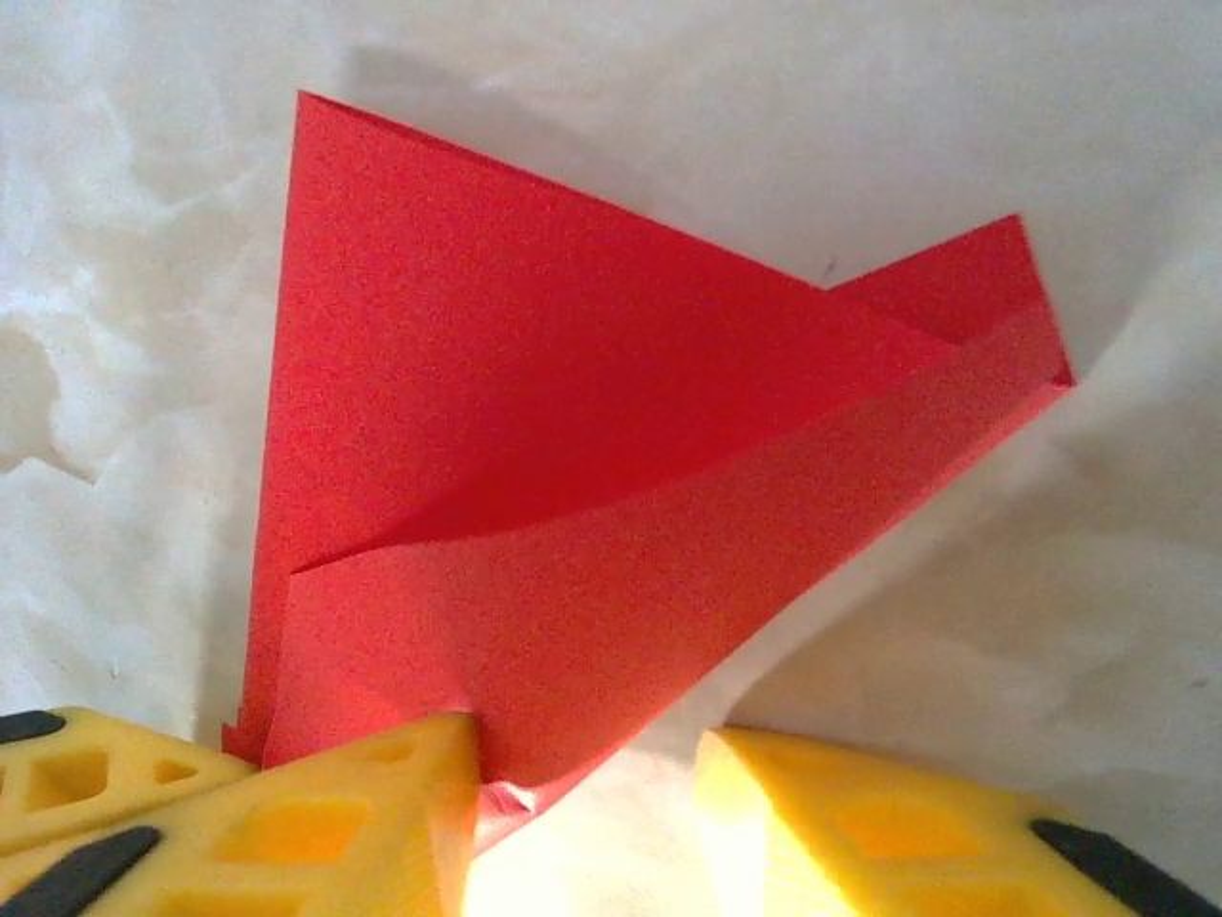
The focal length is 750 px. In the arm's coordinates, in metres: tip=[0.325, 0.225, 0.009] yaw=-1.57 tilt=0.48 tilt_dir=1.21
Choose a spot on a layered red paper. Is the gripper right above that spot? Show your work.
Layered red paper: at (575, 438)
Spot straight below the gripper: (616, 750)
Offset right in the image ≈ -0.004 m
Offset up in the image ≈ 0.040 m
Image right, in the arm's axes = (cos(yaw), sin(yaw)) = (cos(-1.57), sin(-1.57)) = (0.001, -1.000)
Image up, in the arm's axes = (-sin(yaw), cos(yaw)) = (1.000, 0.001)
Move = offset right × image right + offset up × image up = -0.004 × (0.001, -1.000) + 0.040 × (1.000, 0.001) = (0.040, 0.004) m
New position = tip + move = (0.325, 0.225) + (0.040, 0.004) = (0.365, 0.229) m
Distance to move = √(0.040² + 0.004²) = 0.040 m
Lined up (within 0.02 m)? 0.040 ≥ 0.02, so no
